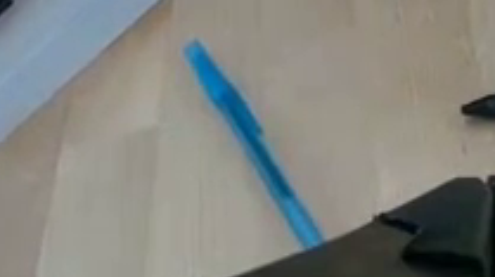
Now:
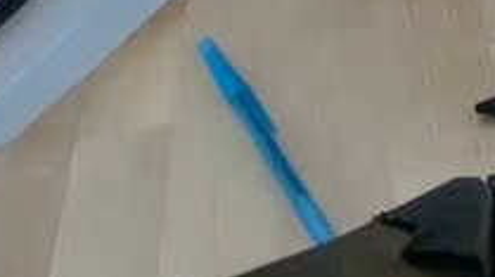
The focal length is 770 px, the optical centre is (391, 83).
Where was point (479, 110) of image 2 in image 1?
[465, 111]
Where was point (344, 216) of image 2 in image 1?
[331, 218]
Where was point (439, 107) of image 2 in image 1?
[425, 109]
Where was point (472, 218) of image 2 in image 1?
on the gripper
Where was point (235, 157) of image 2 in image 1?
[222, 160]
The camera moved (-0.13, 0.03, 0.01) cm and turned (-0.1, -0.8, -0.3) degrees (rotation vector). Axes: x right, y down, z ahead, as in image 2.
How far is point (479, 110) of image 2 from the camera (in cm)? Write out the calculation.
Match in image 1: (465, 111)
Lens distortion: small
With the camera's turn undone = (465, 111) rotated by (0.1, 0.8, 0.3) degrees = (476, 110)
Parallax in x = 476 − 479 = -3 px, too small to triangulate
Depth by eye ≈ 29.9 cm
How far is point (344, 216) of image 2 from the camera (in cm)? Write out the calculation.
Match in image 1: (331, 218)
Lens distortion: small
With the camera's turn undone = (331, 218) rotated by (0.1, 0.8, 0.3) degrees = (341, 216)
Parallax in x = 341 − 344 = -3 px, too small to triangulate
Depth by eye ≈ 28.9 cm
